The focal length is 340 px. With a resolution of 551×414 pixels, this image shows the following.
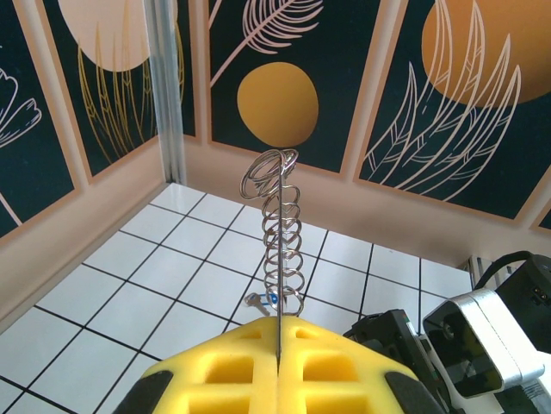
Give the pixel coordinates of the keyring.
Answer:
[280, 225]

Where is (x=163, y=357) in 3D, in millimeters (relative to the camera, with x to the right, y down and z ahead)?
(-162, 217, 496)

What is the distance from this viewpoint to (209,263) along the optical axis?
2.125 feet

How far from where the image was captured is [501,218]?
0.67m

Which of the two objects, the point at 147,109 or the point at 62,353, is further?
the point at 147,109

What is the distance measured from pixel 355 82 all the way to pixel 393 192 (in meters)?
0.24

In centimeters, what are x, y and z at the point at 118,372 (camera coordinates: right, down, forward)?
(-21.8, 22.8, 47.3)

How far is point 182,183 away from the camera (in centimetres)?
89.8

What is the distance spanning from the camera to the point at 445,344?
0.18 metres

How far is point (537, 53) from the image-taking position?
50.9 centimetres

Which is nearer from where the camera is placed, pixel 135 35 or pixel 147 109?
pixel 135 35

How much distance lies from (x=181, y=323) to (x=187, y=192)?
0.36m

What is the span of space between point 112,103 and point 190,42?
0.20 m

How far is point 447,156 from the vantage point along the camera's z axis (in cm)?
64.0

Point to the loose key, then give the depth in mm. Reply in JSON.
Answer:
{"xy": [259, 299], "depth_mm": 592}

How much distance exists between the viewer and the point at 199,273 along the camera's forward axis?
24.66 inches

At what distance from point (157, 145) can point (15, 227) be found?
0.36 m

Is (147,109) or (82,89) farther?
(147,109)

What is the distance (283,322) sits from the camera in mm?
84
